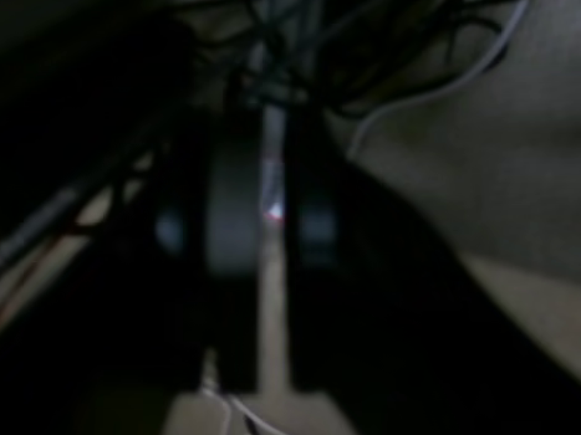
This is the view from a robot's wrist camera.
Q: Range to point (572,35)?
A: 608 mm
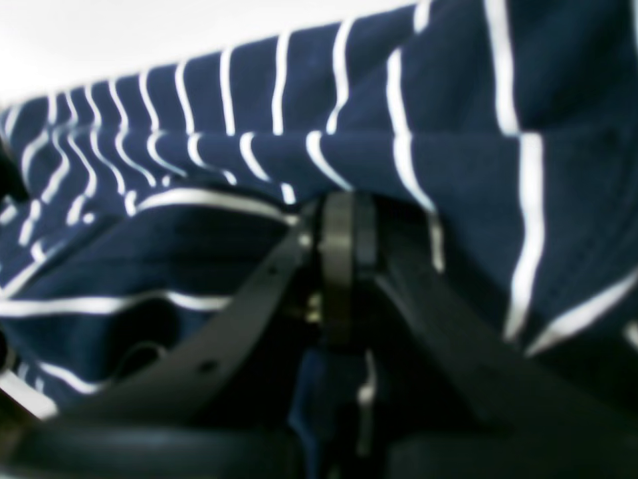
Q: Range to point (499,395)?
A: 51 mm
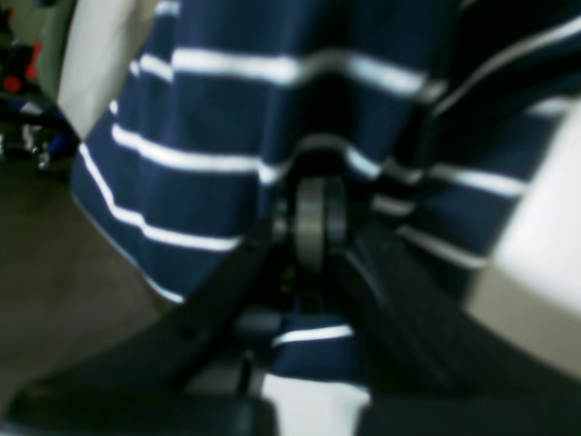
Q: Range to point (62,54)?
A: 414 mm
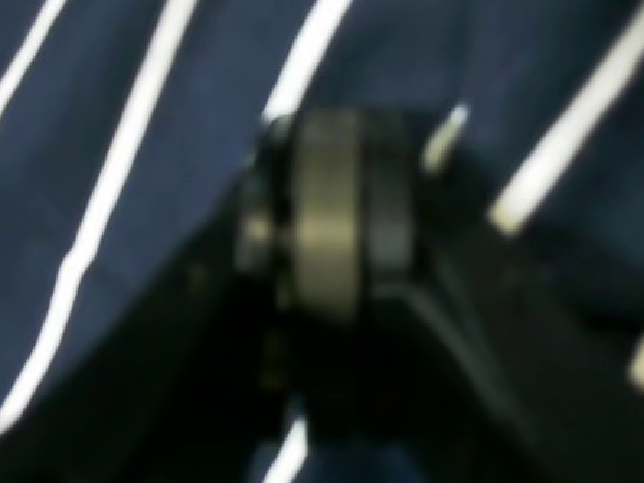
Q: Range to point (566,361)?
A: 70 mm
